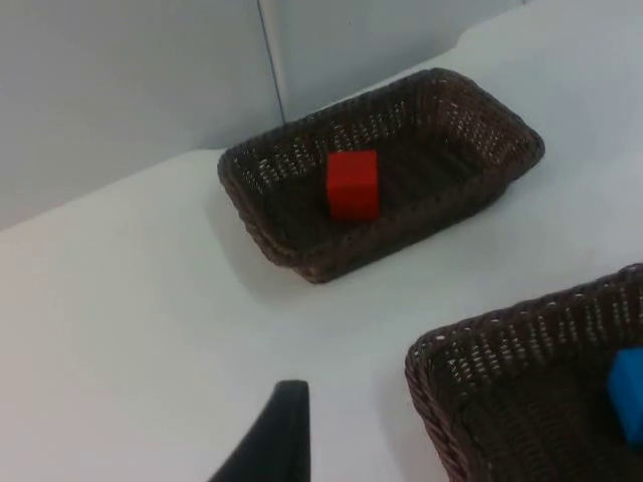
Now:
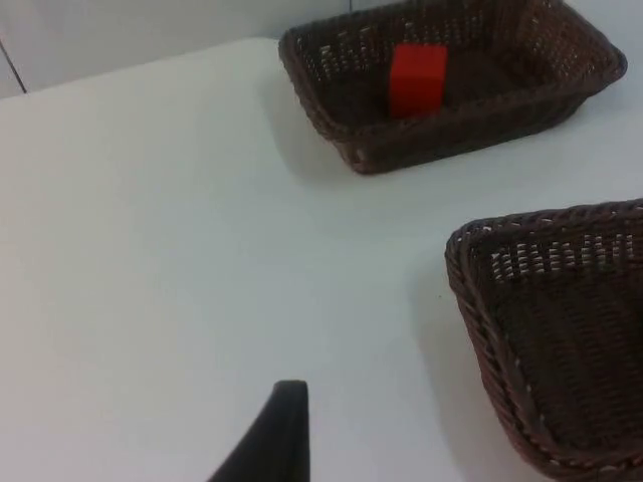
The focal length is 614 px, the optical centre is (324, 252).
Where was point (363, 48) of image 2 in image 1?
[298, 155]
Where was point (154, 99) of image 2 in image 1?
[102, 231]
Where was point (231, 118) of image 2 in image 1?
[181, 241]
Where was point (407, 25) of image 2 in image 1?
[336, 127]
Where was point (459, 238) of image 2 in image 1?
[416, 352]
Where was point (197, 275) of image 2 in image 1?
[169, 419]
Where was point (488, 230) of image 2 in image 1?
[442, 340]
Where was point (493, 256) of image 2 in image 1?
[450, 362]
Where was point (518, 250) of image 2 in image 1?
[473, 352]
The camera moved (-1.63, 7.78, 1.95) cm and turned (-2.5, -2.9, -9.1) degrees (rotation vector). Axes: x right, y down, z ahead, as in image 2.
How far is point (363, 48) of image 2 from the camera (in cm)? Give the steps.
Match in image 1: (298, 155)
Lens distortion: small
Corrected for the turn = (298, 155) rotated by (2.5, 2.9, 9.1) degrees = (347, 127)
Shift in y = 127 − 48 = 79 px
Pixels from centre = 127 − 252 = -125 px
Depth = (focal length × move down − pixels from centre × move ahead) ÷ shift = (614 × 7.78 − (-125) × 1.95) ÷ 79 = (4776.92 − (-243.75)) ÷ 79 = 5020.67 ÷ 79 = 63.6 cm
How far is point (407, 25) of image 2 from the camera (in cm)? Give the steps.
Match in image 1: (336, 127)
Lens distortion: small
Corrected for the turn = (336, 127) rotated by (2.5, 2.9, 9.1) degrees = (389, 105)
Shift in y = 105 − 25 = 80 px
Pixels from centre = 105 − 252 = -147 px
Depth = (focal length × move down − pixels from centre × move ahead) ÷ shift = (614 × 7.78 − (-147) × 1.95) ÷ 80 = (4776.92 − (-286.65)) ÷ 80 = 5063.57 ÷ 80 = 63.3 cm
